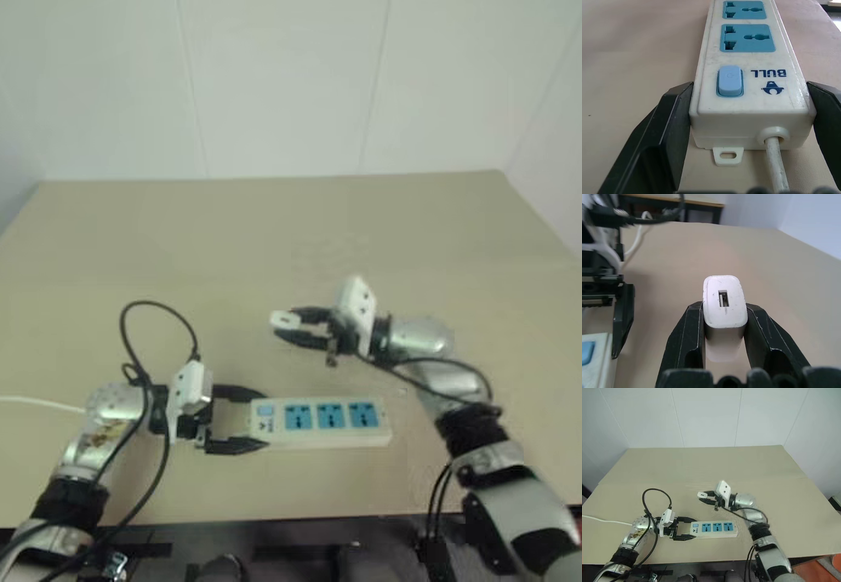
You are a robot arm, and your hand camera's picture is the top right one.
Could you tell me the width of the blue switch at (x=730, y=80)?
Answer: 1.2 centimetres
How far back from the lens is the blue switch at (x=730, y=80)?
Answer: 9.6 centimetres
